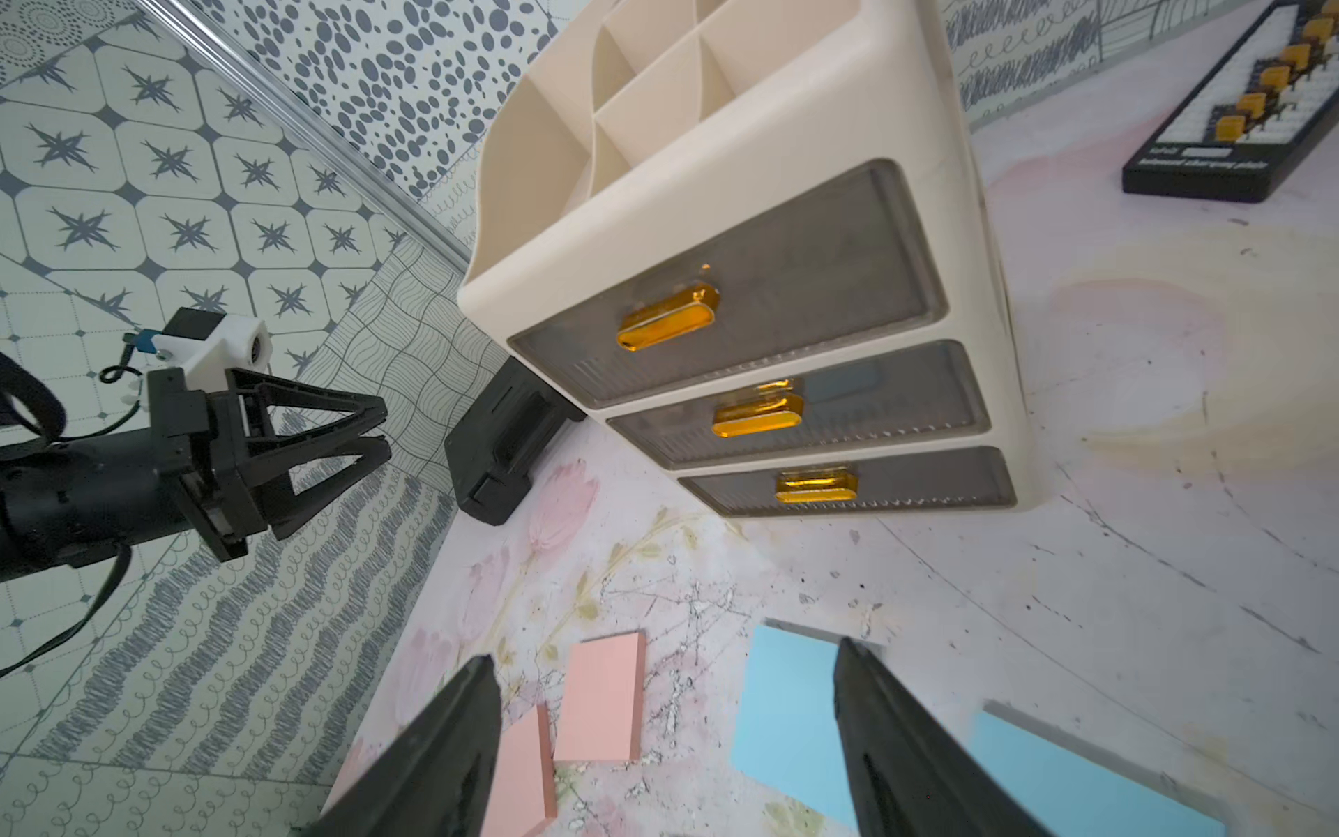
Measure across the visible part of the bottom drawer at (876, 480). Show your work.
Actual size ≈ 18.7 cm
Edges: (688, 488), (1008, 476)
Apparent size = √((1008 - 688)² + (488 - 476)²) = 320 px
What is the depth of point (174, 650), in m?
0.49
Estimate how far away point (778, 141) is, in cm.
12.8
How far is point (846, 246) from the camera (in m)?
0.15
